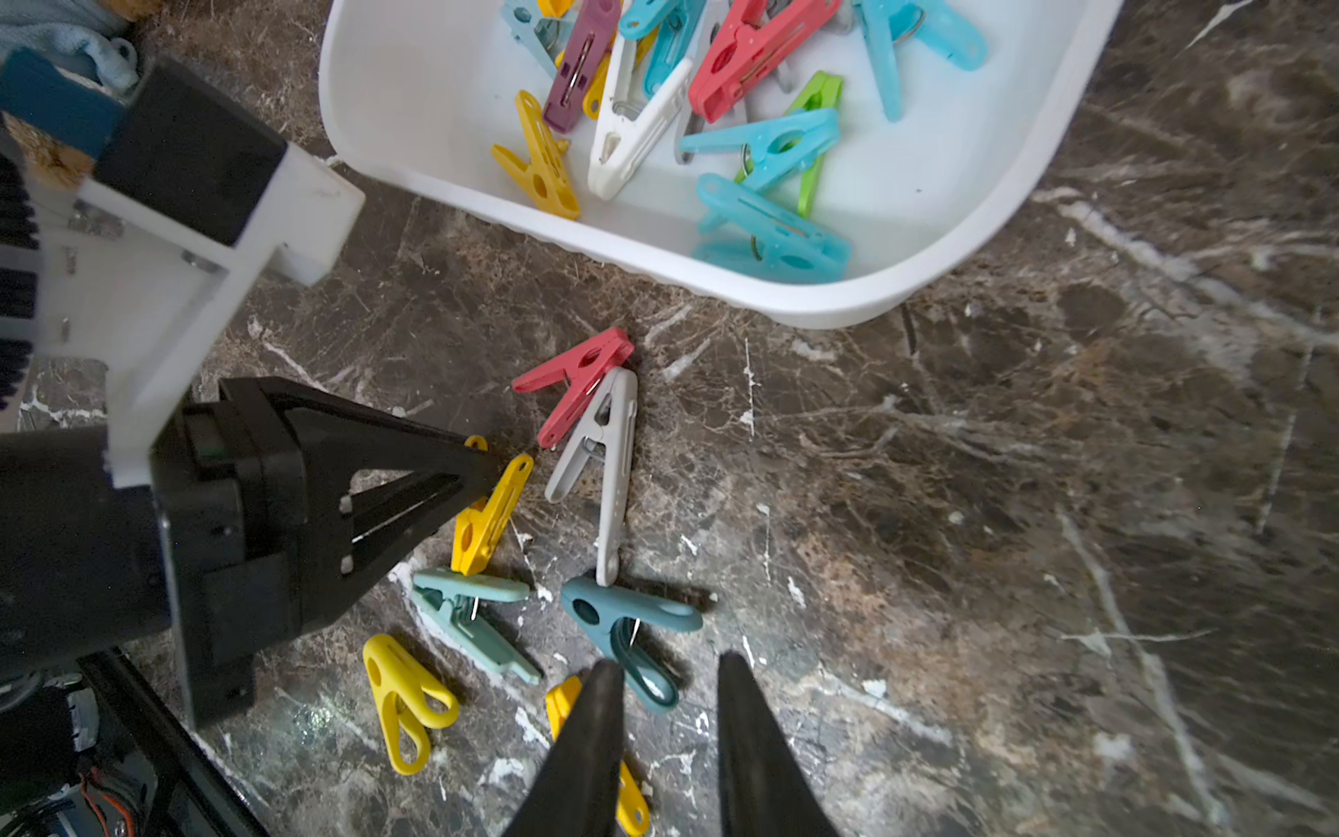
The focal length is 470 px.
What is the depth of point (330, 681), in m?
0.25
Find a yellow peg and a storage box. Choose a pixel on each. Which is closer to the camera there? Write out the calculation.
Yellow peg: pixel (486, 518), depth ≈ 20.1 cm
Storage box: pixel (914, 189), depth ≈ 15.9 cm
Compare the depths: 15.9 < 20.1
Answer: storage box
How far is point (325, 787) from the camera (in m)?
0.24
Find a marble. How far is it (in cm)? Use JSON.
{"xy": [1013, 508], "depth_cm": 14.5}
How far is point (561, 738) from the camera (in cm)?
7.2
